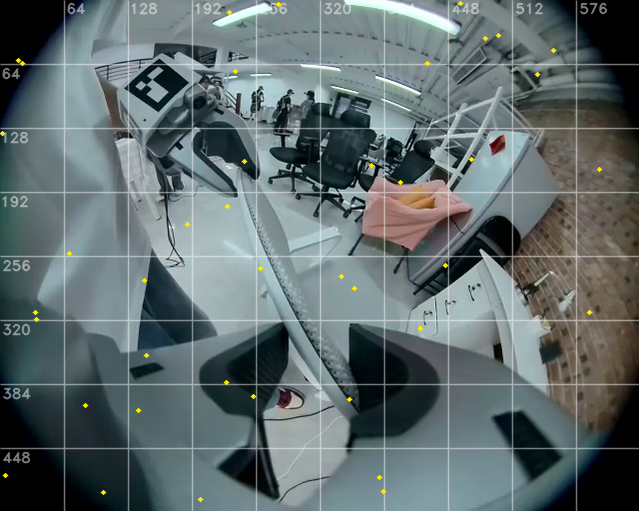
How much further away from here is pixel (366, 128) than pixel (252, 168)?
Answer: 116.5 cm.
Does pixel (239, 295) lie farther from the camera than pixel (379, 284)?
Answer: No.
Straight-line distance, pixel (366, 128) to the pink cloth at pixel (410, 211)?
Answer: 111.0 cm.
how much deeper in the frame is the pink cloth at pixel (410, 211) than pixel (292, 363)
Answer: 28.0 cm.
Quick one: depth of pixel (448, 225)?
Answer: 102.0 cm.
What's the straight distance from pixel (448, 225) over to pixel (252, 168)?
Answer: 143.6 cm.
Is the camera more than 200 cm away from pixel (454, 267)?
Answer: No.
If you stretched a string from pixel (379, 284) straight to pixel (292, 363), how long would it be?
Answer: 94.6 cm.
